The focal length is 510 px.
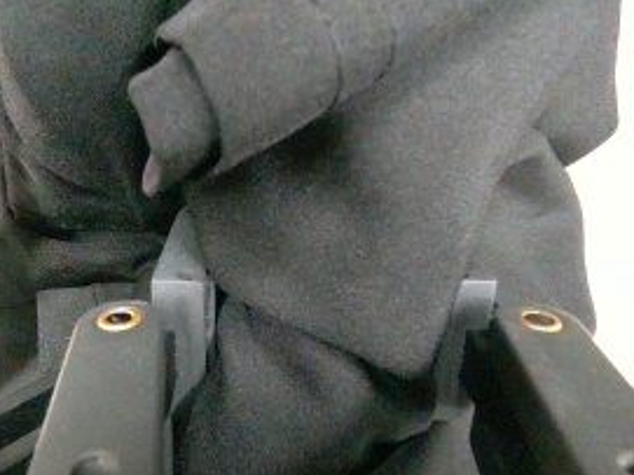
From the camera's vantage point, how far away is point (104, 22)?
7.0cm

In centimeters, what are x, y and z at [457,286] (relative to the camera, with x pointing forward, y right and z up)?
(8.3, 2.2, -0.8)

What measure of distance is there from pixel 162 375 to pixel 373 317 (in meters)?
0.04

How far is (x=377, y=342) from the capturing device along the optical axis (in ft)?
0.28

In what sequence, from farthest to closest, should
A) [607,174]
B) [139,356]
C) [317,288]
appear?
[607,174], [317,288], [139,356]

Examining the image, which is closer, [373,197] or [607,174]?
[373,197]

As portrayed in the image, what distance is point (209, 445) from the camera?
0.09 m

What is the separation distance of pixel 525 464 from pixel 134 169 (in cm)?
7.4

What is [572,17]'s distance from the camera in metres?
0.09

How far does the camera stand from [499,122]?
0.08 m

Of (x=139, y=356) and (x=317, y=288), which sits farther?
(x=317, y=288)

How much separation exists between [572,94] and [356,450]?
74 millimetres

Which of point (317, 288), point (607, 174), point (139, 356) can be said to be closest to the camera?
point (139, 356)

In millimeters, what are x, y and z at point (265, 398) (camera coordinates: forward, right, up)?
(87, -9, -28)

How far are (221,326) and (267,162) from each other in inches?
1.23

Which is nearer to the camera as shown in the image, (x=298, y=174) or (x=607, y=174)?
(x=298, y=174)

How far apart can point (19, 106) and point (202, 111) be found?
0.04 meters

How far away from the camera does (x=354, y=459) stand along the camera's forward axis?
88mm

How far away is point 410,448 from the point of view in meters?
0.09

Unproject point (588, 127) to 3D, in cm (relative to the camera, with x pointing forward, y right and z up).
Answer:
(10.2, 5.2, 2.1)

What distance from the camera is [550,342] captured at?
7.4cm

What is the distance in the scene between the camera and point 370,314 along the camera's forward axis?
3.32 inches
